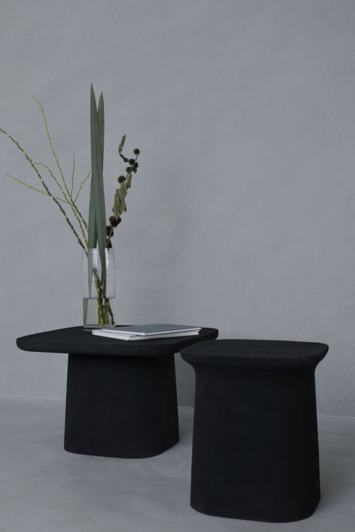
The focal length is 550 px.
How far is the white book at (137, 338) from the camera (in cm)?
196.6
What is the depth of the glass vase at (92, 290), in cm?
221.1
